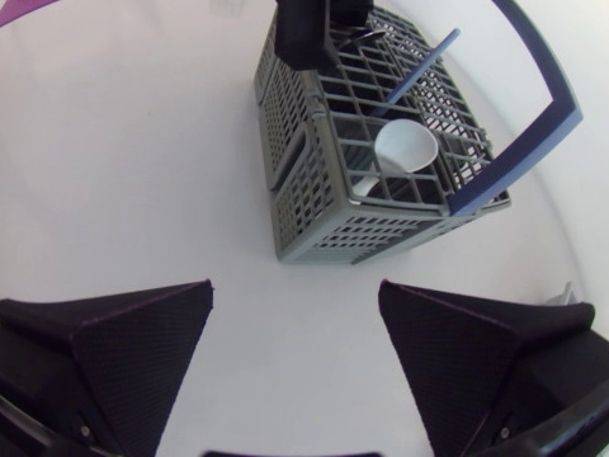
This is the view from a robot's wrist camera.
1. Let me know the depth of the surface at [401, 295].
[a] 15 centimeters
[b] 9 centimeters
[b]
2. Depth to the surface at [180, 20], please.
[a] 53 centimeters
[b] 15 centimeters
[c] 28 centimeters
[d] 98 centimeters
[c]
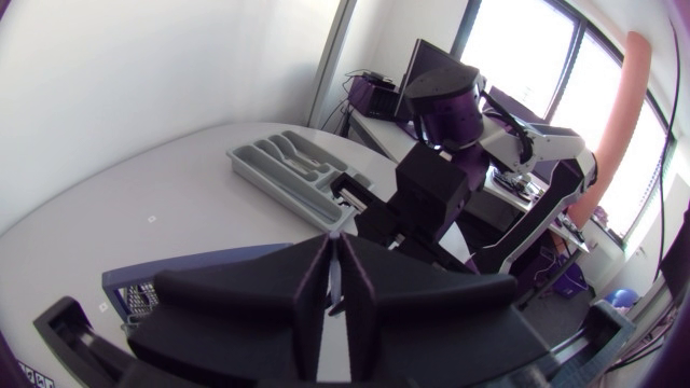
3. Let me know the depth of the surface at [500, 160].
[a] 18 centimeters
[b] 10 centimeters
[a]
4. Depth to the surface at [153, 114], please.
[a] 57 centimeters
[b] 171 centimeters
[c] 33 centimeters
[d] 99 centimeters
[a]
